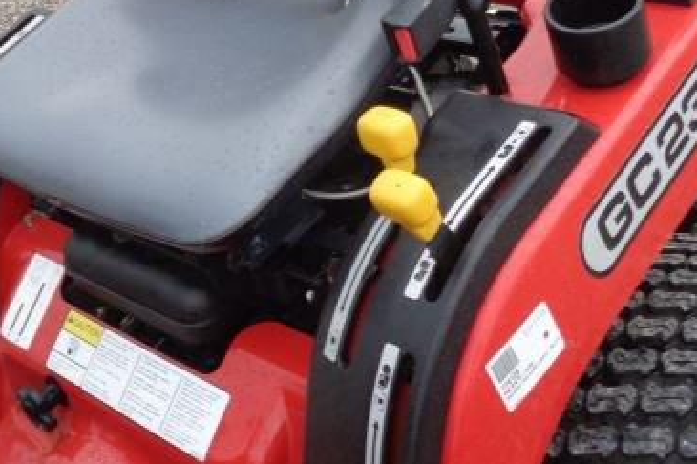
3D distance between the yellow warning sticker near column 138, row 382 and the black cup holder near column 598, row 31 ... 55 centimetres
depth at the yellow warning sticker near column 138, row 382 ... 164 centimetres
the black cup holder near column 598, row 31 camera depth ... 147 centimetres
